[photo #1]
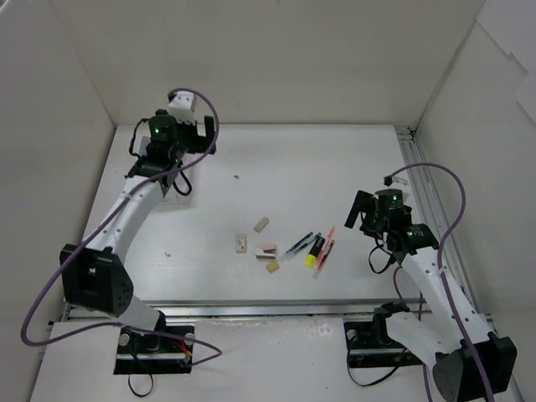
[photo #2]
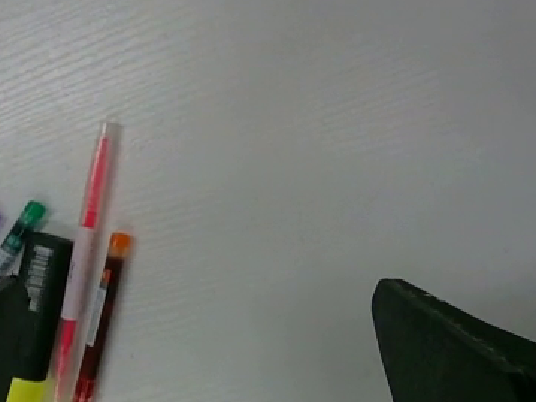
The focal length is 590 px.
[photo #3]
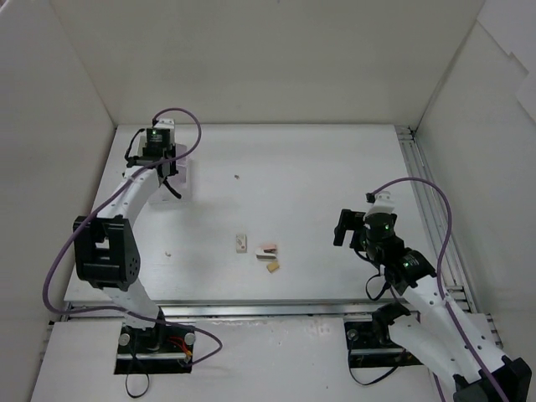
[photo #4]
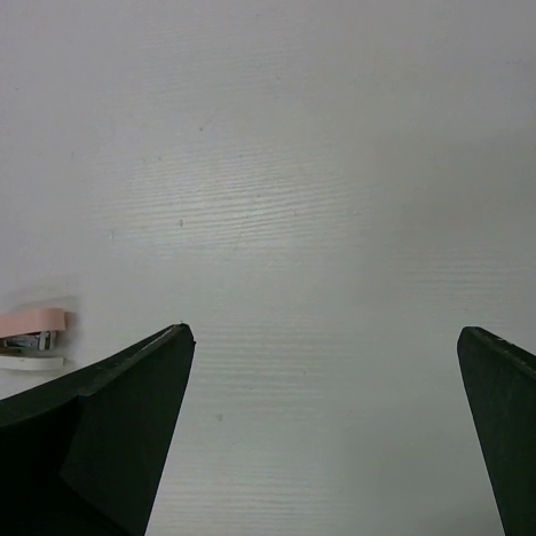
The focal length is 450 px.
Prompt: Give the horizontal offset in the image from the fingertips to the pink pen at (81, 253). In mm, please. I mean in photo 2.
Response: 58 millimeters left, roughly.

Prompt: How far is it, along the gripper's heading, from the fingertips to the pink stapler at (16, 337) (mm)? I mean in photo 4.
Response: 79 millimeters from the fingertips.

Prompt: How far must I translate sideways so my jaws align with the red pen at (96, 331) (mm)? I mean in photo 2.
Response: Around 50 millimeters left.

